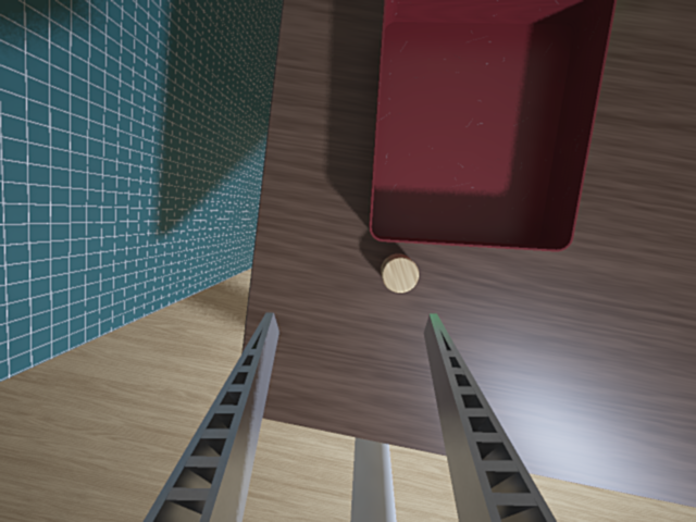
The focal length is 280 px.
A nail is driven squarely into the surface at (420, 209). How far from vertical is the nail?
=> 0 deg
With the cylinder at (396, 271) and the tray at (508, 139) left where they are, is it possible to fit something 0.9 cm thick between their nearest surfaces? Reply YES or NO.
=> YES
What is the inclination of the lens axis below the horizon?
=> 80 deg
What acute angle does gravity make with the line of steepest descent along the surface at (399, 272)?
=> 90 deg
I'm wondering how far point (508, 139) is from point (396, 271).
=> 15.5 cm
